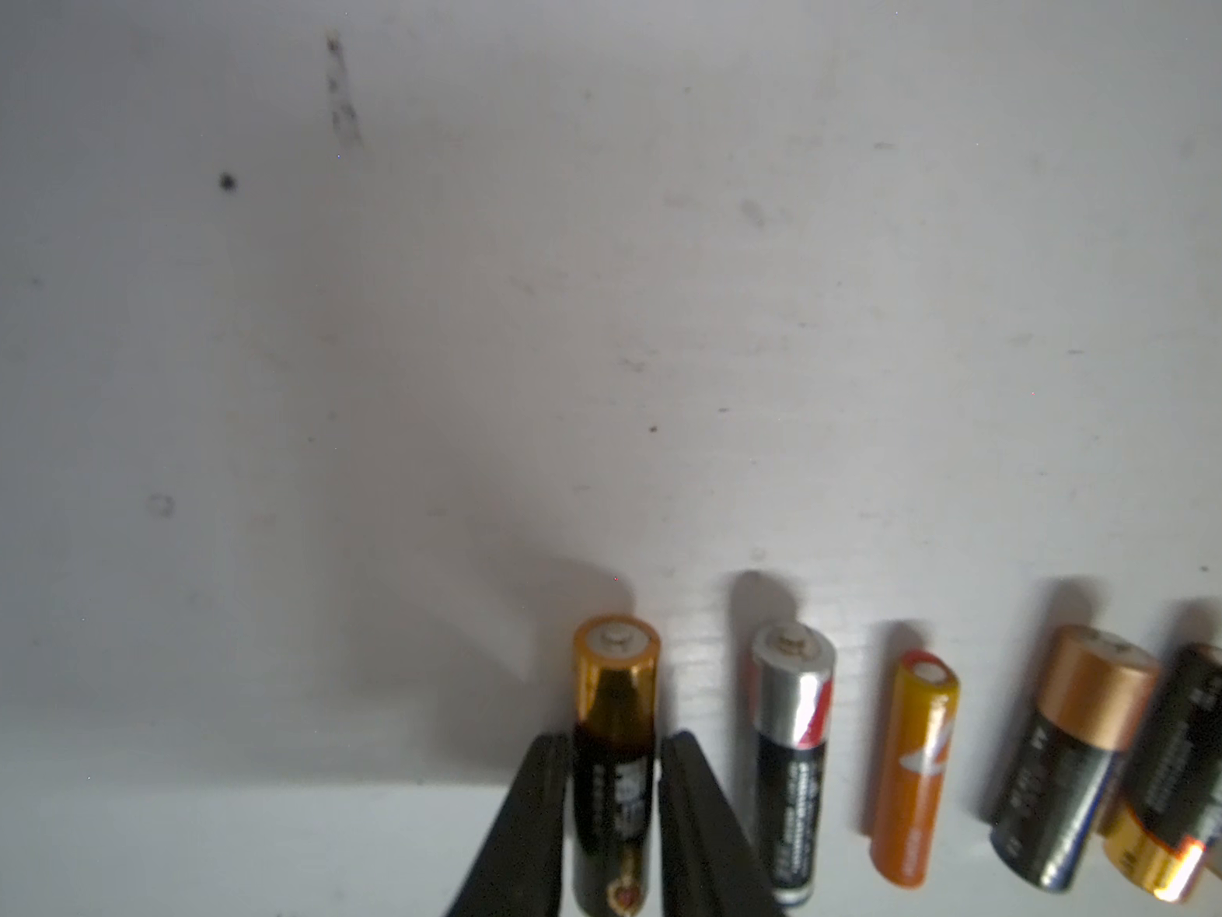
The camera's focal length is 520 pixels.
From where the picture was taken, the black-and-copper battery @ 616,646 is about 82 mm away.
From where the picture was taken, the copper-and-black battery @ 1202,736 is about 102 mm away.
From where the picture was taken, the silver battery @ 792,656 is about 86 mm away.
The real-world width of the silver battery @ 792,656 is close to 13 mm.
